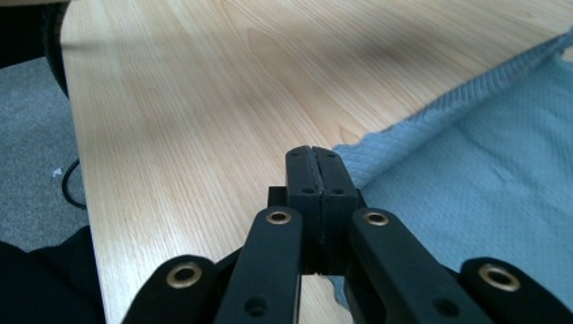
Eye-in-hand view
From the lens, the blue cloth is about 15.8 cm away.
